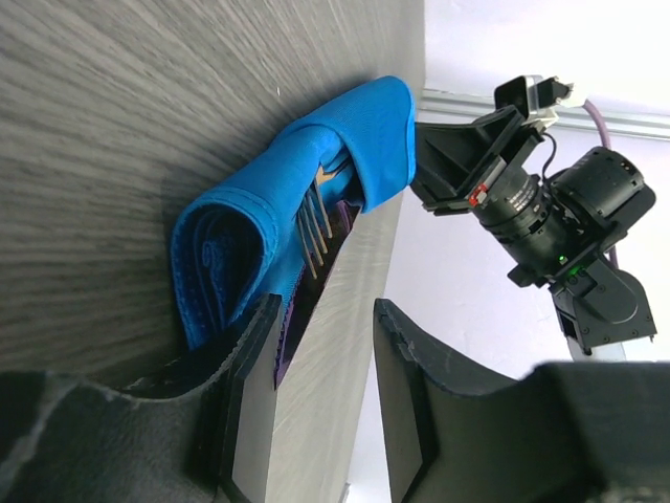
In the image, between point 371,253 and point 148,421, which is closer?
point 148,421

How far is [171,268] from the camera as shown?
0.104m

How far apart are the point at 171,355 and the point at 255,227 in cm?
4.2

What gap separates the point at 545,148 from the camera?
28.13 inches

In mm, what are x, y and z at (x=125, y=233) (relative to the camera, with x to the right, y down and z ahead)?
(-44, -4, 85)

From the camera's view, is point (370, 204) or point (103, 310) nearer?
point (103, 310)

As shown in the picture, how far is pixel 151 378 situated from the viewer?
0.077 meters

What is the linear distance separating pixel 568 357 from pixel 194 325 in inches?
29.06

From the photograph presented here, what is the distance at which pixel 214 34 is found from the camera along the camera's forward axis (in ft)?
0.335

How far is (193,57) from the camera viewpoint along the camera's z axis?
9.6 cm

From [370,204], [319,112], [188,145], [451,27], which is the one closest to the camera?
[188,145]

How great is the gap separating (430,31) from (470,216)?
1.027 ft

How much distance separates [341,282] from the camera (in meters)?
0.323

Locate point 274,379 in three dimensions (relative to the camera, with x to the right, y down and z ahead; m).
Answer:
(-0.019, 0.040, 0.130)

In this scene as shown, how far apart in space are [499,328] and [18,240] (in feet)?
2.441

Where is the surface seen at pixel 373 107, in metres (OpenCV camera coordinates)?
(0.019, -0.076, 0.212)

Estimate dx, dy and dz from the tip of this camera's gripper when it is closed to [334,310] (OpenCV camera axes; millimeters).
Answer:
(2, 25, 166)

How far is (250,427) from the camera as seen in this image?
93 millimetres

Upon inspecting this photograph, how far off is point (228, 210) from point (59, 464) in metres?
0.077

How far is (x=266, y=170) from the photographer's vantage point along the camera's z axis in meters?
0.120

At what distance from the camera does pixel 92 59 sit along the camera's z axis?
0.070 metres

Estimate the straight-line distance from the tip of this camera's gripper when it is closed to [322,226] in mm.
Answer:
36

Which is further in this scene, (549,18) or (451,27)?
(451,27)

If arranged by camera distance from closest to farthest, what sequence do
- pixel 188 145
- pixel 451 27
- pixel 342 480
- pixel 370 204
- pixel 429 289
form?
pixel 188 145
pixel 370 204
pixel 451 27
pixel 342 480
pixel 429 289

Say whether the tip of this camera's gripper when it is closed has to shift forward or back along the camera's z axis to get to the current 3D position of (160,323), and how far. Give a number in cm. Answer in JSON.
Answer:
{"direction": "back", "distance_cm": 4.6}

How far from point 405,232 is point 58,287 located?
70.0cm

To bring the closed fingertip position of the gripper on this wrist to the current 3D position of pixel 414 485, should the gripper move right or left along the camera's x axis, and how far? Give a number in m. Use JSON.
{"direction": "right", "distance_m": 0.018}
